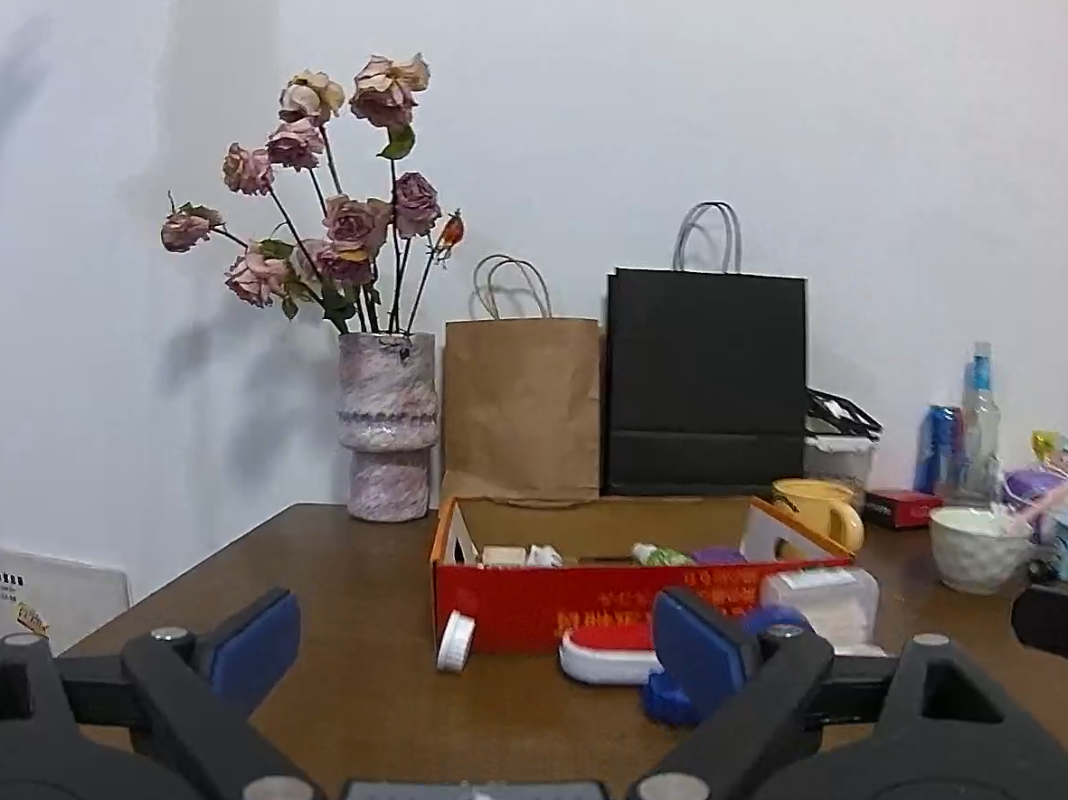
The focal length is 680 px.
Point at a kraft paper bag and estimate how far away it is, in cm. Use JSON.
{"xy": [520, 406], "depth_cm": 85.8}
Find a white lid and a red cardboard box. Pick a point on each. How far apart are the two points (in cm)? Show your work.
White lid: at (456, 641), depth: about 42.6 cm
Red cardboard box: at (553, 605), depth: about 46.4 cm
Offset across the image: about 6.9 cm
Depth offset = 46.4 - 42.6 = 3.8 cm
Total distance = sqrt(offset across the image^2 + depth offset^2) = sqrt(6.9^2 + 3.8^2) = 7.9 cm
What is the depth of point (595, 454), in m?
0.837
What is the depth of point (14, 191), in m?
0.980
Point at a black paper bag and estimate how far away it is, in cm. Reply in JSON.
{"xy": [704, 380], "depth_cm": 78.6}
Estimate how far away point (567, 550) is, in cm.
68.9
